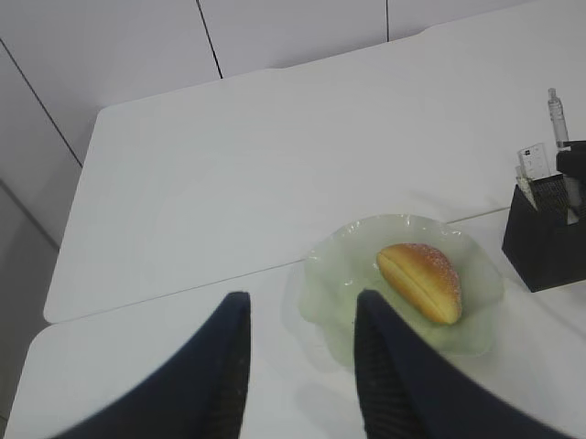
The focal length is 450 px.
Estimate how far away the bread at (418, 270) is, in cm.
48.8
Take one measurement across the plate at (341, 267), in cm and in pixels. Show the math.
Physical size ~ 21.8 cm
Opposite edges: (300, 296), (502, 278)
Size in pixels = sqrt((502 - 300)**2 + (296 - 278)**2) = 203 px
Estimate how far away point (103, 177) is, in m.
0.845
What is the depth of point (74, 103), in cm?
103.1
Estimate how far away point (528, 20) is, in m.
0.979
